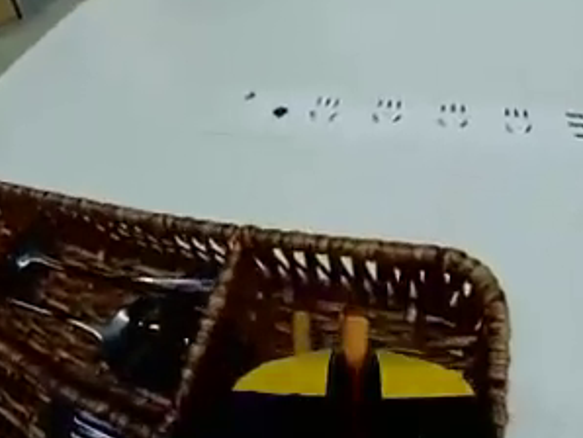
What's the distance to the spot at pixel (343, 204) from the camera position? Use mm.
The spot at pixel (343, 204) sits about 217 mm away.

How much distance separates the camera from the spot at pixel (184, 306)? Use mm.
Estimated at 174 mm.

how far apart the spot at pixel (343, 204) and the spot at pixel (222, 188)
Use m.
It comes to 0.074 m.

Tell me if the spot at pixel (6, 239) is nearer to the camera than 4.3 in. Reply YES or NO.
NO

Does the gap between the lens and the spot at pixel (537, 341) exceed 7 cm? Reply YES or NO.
YES

